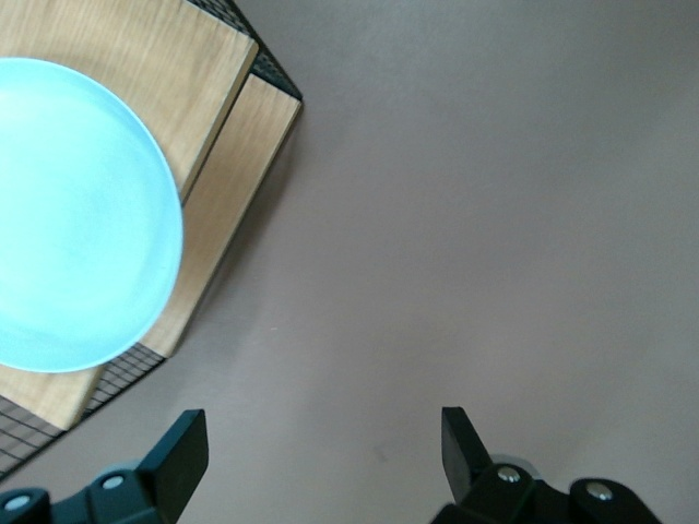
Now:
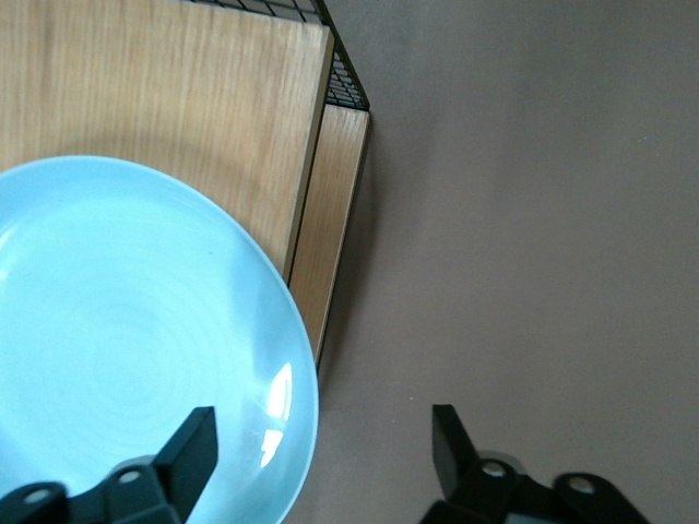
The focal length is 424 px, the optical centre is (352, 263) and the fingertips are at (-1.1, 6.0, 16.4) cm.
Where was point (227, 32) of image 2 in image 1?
[188, 19]
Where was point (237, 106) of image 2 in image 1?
[181, 70]
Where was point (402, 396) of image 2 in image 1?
[268, 325]
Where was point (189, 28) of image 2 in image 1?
[163, 7]
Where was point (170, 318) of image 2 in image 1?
[97, 195]
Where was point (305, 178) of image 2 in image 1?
[214, 131]
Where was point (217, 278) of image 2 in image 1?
[135, 178]
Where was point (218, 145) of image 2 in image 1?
[161, 91]
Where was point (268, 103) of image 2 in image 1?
[201, 74]
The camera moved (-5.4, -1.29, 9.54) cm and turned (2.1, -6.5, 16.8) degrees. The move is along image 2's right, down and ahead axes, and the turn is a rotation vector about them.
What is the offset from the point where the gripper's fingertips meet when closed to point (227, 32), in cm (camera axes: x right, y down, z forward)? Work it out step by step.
Same point in image 1: (188, 19)
Lens distortion: small
Corrected for the turn = (188, 19) rotated by (-2.1, 6.5, -16.8) degrees = (186, 96)
Shift in y = 96 − 32 = 64 px
Pixels from centre = 96 − 263 = -167 px
Depth = (focal length × move down − pixels from centre × move ahead) / shift = (424 × (-1.29) − (-167) × 9.54) / 64 = (-546.96 − (-1593.18)) / 64 = 1046.22 / 64 = 16.3 cm
Right of the camera ≈ -4.8 cm
Down from the camera ≈ -9.1 cm
From the fingertips = (right, down, depth) − fingertips = (-4.8, -9.1, 16.3) − (-1.1, 6.0, 16.4) = (-3.7, -15.1, -0.1) cm
Is that point where the fingertips would close? no
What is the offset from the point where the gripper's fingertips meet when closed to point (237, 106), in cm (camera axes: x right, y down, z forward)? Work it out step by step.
Same point in image 1: (181, 70)
Lens distortion: small
Corrected for the turn = (181, 70) rotated by (-2.1, 6.5, -16.8) degrees = (193, 143)
Shift in x = 193 − 237 = -44 px
Pixels from centre = 193 − 352 = -159 px
Depth = (focal length × move right − pixels from centre × move ahead) / shift = (424 × (-5.4) − (-159) × 9.54) / (-44) = (-2289.6 − (-1516.86)) / (-44) = -772.74 / (-44) = 17.6 cm
Right of the camera = (x − centre x) × depth / focal length = (237 − 352) × 17.6 / 424 = -4.8 cm
Down from the camera = (y − centre y) × depth / focal length = (106 − 263) × 17.6 / 424 = -6.5 cm
From the fingertips = (right, down, depth) − fingertips = (-4.8, -6.5, 17.6) − (-1.1, 6.0, 16.4) = (-3.7, -12.5, 1.2) cm
Is that point where the fingertips would close? no
